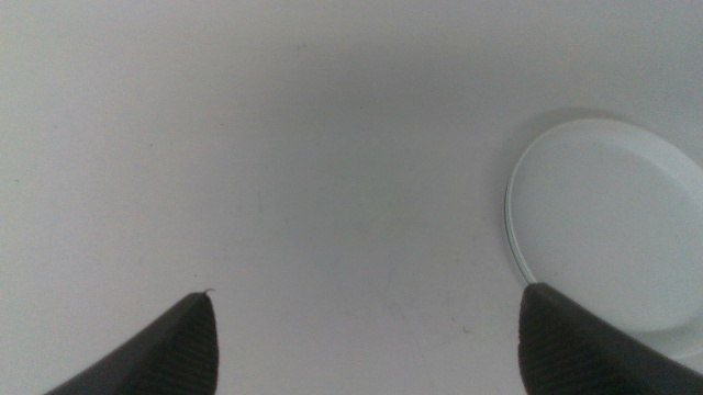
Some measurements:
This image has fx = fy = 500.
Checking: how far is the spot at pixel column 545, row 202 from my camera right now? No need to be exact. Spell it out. Forty-one centimetres
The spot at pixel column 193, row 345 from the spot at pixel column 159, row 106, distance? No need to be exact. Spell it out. Thirty-three centimetres
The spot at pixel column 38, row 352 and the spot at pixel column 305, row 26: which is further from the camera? The spot at pixel column 305, row 26
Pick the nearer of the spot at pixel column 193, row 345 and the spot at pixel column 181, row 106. The spot at pixel column 193, row 345
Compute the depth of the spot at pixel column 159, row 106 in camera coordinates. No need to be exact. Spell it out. Thirty-nine centimetres
